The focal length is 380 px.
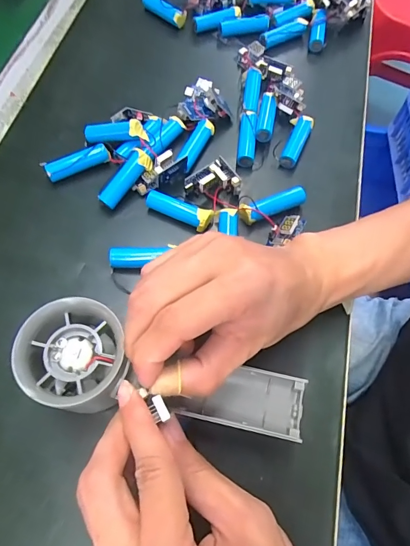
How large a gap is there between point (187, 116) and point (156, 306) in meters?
0.206

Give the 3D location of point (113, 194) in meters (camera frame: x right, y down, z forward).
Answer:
(-0.071, -0.061, 0.294)

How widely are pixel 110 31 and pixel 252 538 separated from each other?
17.69 inches

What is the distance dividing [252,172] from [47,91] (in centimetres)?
21.1

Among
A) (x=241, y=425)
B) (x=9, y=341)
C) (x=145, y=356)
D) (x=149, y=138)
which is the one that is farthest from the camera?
(x=149, y=138)

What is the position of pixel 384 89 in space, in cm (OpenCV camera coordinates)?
(60.9, -62.5, 129.1)

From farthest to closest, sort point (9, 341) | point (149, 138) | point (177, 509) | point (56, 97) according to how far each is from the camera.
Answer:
1. point (56, 97)
2. point (149, 138)
3. point (9, 341)
4. point (177, 509)

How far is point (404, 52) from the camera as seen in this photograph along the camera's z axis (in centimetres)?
90.4

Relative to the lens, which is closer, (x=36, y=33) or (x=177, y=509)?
(x=177, y=509)

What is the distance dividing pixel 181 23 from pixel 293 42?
4.49 inches

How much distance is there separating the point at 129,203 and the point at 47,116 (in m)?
0.128

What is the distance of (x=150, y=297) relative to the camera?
0.591ft

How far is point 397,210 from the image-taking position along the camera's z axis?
27.6cm

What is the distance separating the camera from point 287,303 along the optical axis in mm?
196

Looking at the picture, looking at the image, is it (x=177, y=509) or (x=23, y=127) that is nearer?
(x=177, y=509)

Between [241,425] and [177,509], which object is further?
[241,425]

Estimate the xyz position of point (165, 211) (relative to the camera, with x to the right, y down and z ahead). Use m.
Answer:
(-0.030, -0.048, 0.295)

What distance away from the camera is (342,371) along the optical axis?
0.842ft

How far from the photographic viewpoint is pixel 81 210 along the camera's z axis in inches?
11.91

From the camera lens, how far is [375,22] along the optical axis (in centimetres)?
85.4

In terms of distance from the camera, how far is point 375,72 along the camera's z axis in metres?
1.272

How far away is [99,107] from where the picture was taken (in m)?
0.356

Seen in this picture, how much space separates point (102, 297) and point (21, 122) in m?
0.188
